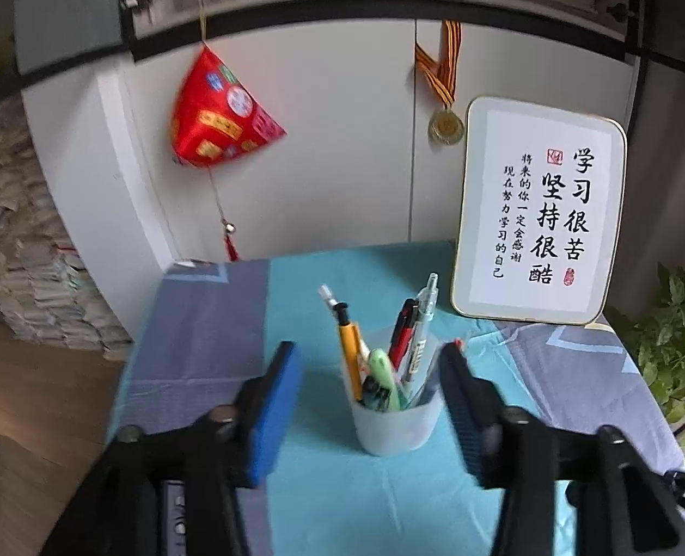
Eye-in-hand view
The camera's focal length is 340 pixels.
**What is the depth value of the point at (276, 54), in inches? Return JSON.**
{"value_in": 17.6}

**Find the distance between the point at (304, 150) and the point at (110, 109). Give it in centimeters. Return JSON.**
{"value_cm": 38.2}

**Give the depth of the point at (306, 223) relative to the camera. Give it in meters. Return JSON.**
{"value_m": 0.670}

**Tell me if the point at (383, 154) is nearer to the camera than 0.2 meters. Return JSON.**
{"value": false}

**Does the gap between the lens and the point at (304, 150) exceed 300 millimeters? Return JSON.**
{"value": true}

